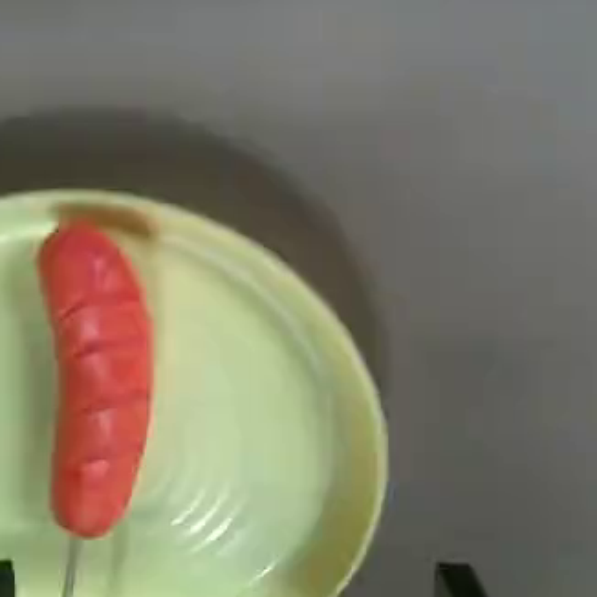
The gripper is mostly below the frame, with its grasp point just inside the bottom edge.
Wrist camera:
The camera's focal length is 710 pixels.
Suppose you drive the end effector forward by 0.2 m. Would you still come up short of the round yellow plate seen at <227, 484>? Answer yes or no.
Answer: no
